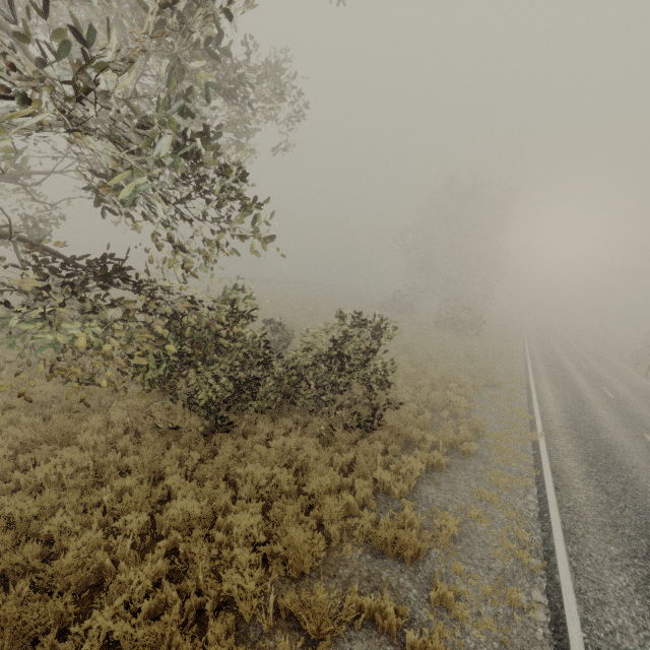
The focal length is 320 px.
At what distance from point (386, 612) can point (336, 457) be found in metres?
3.67

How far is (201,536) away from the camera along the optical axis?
17.1 ft

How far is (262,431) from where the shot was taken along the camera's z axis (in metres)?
8.67

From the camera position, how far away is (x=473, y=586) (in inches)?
211

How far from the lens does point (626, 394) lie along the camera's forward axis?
59.1 feet

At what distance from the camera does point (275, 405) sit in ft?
30.8

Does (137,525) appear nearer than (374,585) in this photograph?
No

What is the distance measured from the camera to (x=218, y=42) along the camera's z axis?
4621 mm

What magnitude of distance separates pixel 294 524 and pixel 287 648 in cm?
172

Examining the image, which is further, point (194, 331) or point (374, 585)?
point (194, 331)

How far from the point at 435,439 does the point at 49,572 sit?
339 inches

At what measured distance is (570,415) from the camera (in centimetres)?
1340

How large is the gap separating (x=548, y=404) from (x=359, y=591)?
13.4 meters

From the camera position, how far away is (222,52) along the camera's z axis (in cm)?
471

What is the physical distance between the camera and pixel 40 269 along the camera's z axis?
5.62m

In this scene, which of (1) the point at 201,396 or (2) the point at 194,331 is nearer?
(2) the point at 194,331

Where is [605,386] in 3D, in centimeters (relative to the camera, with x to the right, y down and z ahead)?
(1648, 361, 1908)

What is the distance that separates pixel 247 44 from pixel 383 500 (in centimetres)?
1052

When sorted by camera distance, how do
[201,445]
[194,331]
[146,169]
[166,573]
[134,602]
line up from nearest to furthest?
[146,169] < [134,602] < [166,573] < [194,331] < [201,445]

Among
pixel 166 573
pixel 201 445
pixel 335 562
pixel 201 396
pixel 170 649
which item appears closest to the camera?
pixel 170 649

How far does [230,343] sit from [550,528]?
802cm

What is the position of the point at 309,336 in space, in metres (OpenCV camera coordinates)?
(-0.49, 0.36, 10.02)
